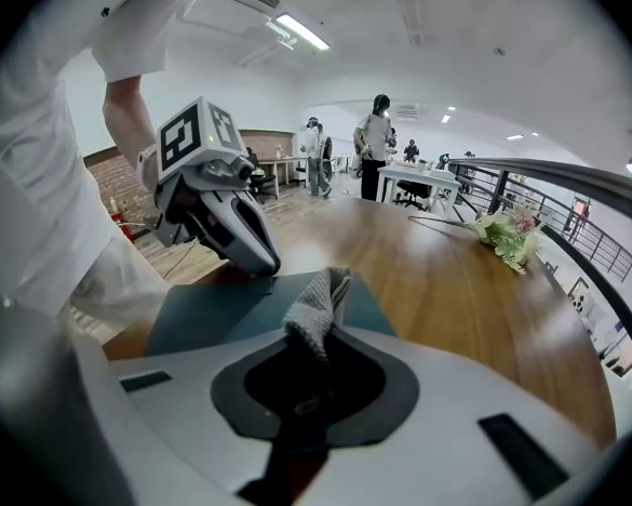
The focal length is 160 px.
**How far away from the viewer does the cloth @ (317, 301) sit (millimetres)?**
106

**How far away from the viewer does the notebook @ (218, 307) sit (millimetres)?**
136

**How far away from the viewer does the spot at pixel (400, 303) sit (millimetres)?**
162

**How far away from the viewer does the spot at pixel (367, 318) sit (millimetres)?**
132

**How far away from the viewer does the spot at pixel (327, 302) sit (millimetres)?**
108

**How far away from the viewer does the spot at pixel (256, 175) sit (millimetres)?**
2992

